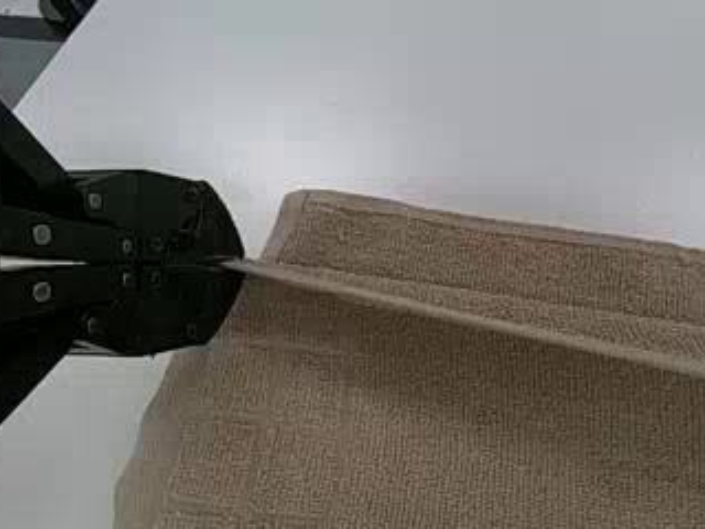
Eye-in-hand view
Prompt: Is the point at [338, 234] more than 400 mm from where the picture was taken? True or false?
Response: false

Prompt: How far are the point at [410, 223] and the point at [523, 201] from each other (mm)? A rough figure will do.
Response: 57 mm

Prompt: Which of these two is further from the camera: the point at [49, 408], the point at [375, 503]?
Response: the point at [49, 408]

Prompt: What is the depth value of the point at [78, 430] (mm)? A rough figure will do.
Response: 213 mm

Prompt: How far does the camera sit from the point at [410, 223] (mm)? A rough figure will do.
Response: 220 mm

